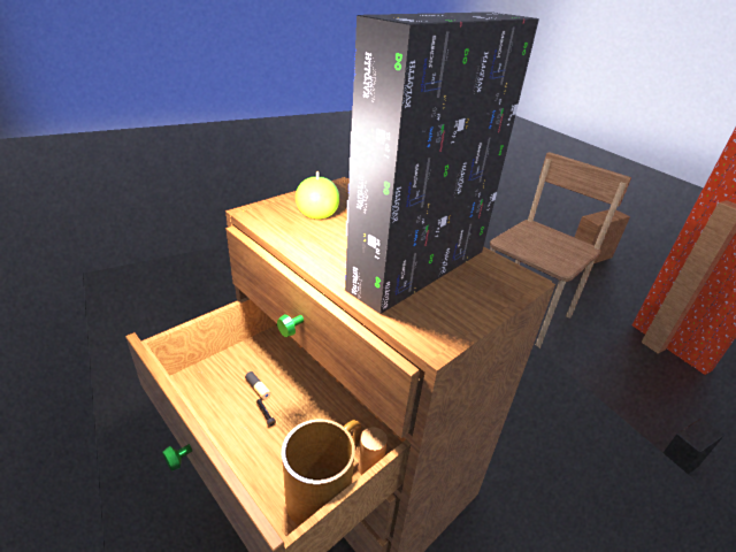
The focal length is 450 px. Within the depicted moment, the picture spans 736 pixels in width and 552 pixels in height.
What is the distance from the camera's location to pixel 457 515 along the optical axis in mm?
778

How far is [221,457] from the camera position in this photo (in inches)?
18.67

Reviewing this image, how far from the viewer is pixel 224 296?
123.6 cm

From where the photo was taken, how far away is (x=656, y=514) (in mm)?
806

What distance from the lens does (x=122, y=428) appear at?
0.88 m

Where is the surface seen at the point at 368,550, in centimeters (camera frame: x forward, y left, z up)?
(66.8, -0.1, -40.4)

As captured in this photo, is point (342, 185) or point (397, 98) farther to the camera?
point (342, 185)

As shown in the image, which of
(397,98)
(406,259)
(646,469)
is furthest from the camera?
(646,469)

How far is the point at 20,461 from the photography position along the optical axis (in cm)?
167.4

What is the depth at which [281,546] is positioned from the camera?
410 mm

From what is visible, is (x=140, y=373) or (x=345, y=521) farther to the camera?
(x=140, y=373)

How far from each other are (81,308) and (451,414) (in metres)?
2.48

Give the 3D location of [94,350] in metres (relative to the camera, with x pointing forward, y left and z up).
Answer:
(1.042, 0.628, -0.171)

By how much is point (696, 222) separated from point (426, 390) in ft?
7.57

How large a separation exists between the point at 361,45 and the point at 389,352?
280 millimetres

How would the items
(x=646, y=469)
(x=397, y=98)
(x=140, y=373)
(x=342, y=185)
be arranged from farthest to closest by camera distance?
(x=646, y=469), (x=342, y=185), (x=140, y=373), (x=397, y=98)

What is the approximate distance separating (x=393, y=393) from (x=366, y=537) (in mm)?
321

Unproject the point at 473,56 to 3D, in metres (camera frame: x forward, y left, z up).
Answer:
(0.398, -0.093, 0.193)

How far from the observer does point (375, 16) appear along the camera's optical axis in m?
0.35

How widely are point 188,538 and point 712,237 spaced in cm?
233.4

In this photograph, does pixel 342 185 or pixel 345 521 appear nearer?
pixel 345 521

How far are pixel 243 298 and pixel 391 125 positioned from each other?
1.480 ft

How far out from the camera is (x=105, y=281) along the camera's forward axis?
125.6cm
